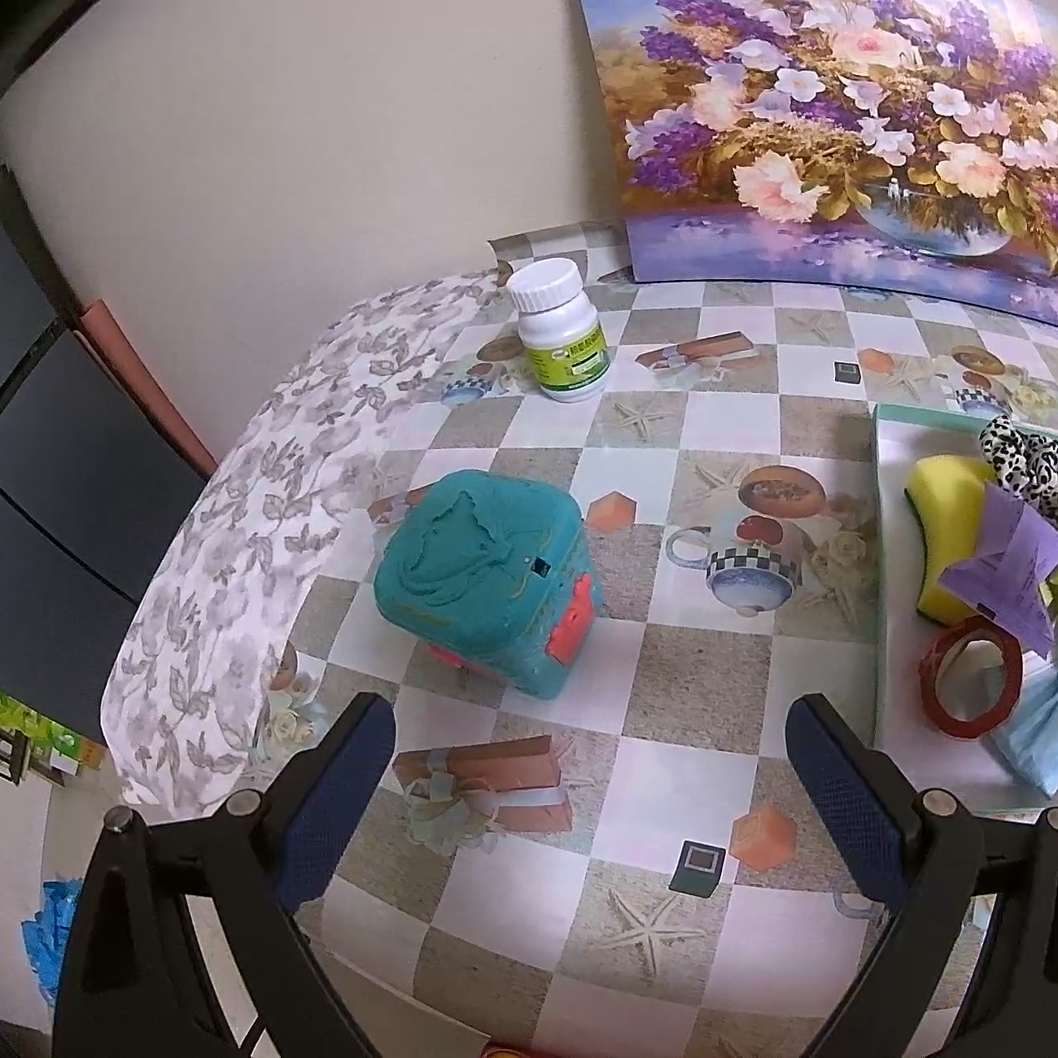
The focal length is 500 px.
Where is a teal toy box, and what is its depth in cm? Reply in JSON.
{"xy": [487, 570], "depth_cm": 19.2}
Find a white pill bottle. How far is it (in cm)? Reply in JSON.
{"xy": [559, 328], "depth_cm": 31.2}
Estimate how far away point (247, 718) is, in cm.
28.7
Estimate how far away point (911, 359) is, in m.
0.313
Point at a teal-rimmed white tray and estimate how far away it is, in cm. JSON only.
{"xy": [930, 435], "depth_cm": 26.0}
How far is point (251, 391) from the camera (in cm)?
92.3
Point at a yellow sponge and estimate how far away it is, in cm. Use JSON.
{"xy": [944, 487], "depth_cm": 21.6}
